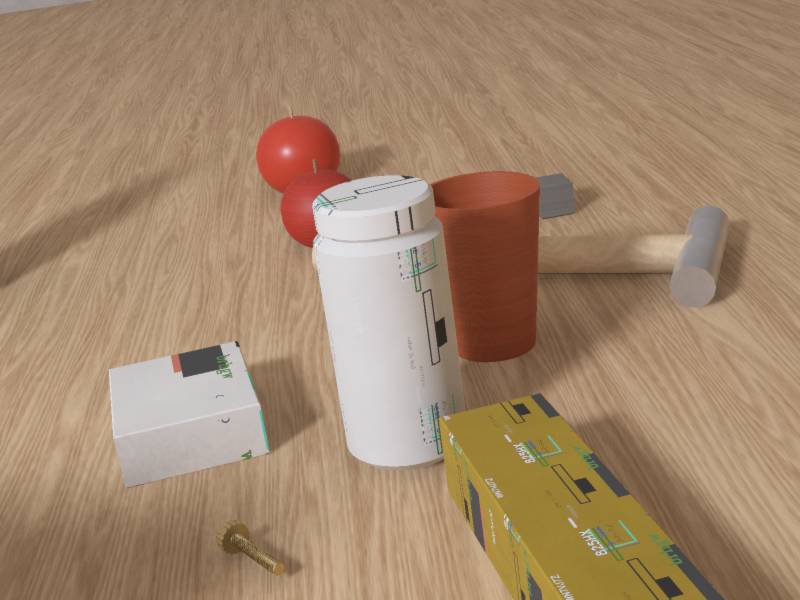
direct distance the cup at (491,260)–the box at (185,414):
18.2cm
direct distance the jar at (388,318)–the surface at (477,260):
11.9cm
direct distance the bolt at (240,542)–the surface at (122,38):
174.6cm
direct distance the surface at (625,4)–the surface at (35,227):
102.4cm
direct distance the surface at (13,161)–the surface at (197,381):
77.4cm
